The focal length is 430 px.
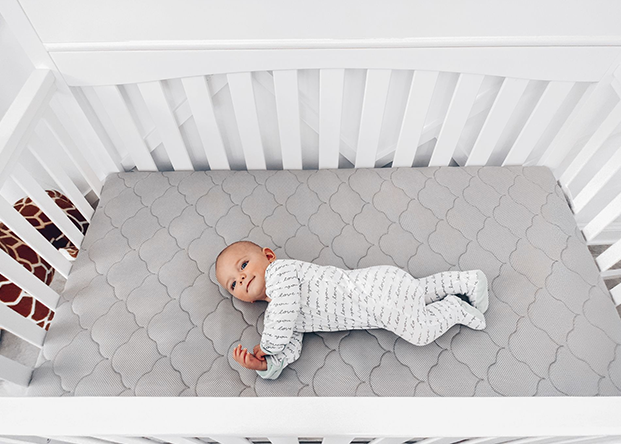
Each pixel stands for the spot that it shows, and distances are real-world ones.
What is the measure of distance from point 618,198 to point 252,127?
0.98 metres

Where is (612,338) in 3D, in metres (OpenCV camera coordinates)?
(0.72, 0.28, 1.01)

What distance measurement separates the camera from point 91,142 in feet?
3.95

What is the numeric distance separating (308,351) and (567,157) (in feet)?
3.56

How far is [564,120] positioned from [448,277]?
62 centimetres

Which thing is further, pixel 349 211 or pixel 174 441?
pixel 349 211

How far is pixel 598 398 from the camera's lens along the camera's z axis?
659mm

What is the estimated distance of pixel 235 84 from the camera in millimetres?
1069

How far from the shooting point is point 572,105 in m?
1.20

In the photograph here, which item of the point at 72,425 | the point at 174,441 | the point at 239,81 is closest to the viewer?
the point at 72,425

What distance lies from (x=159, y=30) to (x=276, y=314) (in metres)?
0.68

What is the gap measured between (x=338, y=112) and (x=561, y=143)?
65 centimetres

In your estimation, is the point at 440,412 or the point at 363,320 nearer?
the point at 440,412

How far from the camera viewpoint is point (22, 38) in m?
0.97

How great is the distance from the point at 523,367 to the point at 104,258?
106 cm

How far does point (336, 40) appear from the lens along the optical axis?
981 millimetres

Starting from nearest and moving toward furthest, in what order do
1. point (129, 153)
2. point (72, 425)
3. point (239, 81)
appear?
1. point (72, 425)
2. point (239, 81)
3. point (129, 153)

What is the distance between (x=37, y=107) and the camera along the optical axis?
98cm

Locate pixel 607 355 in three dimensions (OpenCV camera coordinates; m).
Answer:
(0.69, 0.31, 0.99)

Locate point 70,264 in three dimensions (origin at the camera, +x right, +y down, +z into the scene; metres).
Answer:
(-0.63, 0.11, 1.15)

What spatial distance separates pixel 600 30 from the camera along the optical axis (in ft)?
3.20

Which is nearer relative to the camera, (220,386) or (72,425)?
(72,425)

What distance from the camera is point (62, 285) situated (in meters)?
1.52
